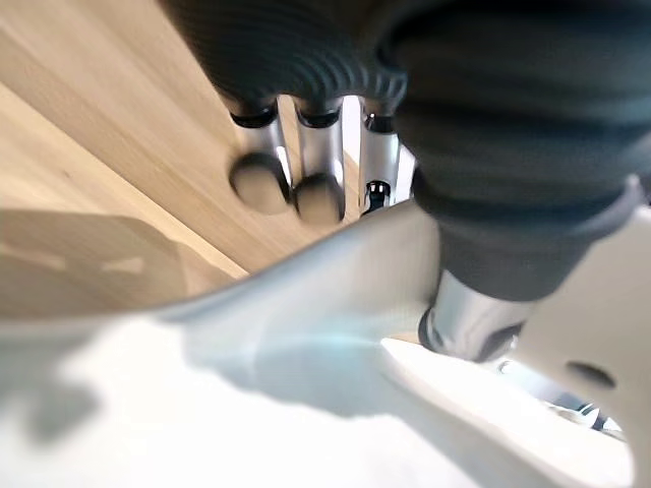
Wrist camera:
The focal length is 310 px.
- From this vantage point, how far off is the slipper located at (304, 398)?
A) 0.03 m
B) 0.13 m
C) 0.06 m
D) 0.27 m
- B
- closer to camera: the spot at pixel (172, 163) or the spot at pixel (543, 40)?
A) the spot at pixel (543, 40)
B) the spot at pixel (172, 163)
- A
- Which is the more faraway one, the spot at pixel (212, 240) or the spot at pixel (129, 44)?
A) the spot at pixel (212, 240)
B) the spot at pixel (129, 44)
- A
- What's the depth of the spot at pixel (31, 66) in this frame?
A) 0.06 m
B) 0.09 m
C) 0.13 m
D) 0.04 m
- B
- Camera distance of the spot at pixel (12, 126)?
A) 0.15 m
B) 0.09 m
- B
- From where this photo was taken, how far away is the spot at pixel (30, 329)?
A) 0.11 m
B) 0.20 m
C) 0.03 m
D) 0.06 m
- A
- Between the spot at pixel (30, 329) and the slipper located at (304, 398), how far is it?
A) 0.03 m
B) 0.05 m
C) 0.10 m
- C
